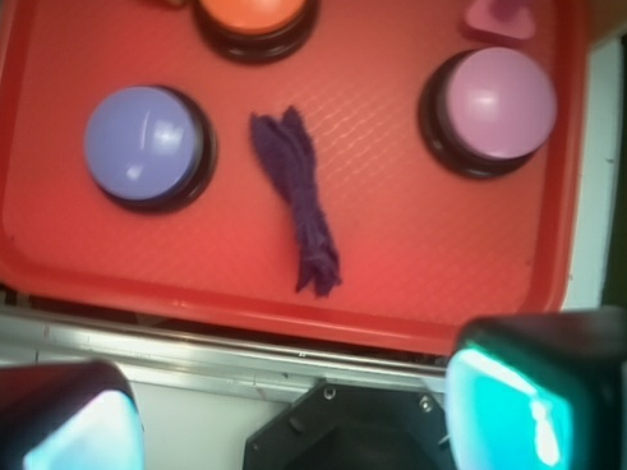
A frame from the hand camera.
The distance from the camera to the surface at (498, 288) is eleven inches.
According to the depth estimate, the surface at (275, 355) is ten inches from the camera.
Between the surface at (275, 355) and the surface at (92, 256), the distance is five inches.
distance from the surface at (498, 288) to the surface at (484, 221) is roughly two inches
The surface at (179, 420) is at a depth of ten inches.
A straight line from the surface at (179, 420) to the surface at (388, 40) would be eleven inches long.
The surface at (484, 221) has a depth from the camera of eleven inches.
